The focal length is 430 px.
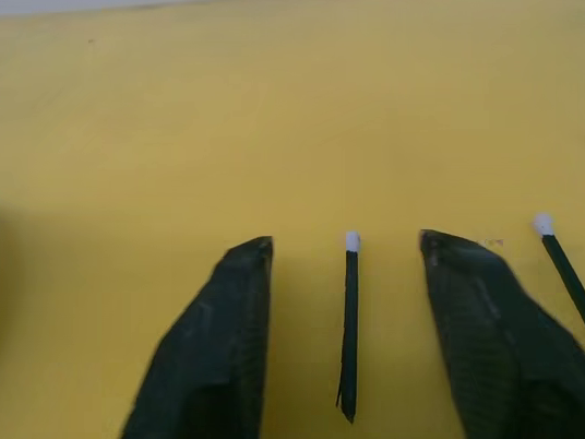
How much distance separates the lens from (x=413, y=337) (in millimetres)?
88

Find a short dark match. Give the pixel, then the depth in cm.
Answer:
(347,324), 9.2 cm

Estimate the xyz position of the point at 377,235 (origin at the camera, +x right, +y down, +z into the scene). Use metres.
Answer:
(0.022, 0.004, 0.109)

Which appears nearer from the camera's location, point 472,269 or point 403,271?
point 472,269

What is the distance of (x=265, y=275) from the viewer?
0.090 m

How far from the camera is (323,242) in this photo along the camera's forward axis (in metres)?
0.109

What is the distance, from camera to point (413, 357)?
3.37 inches

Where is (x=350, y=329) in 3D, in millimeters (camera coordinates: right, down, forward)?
(12, 23, 91)

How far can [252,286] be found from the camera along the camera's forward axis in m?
0.077

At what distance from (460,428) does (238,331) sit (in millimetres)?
44

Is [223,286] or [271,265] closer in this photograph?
[223,286]

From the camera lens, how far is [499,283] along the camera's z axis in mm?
71

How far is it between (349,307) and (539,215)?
5.5 cm

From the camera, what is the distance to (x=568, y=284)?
91mm

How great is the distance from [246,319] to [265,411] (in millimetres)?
24

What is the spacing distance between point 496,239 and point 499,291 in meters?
0.038

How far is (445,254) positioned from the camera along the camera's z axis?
0.278ft
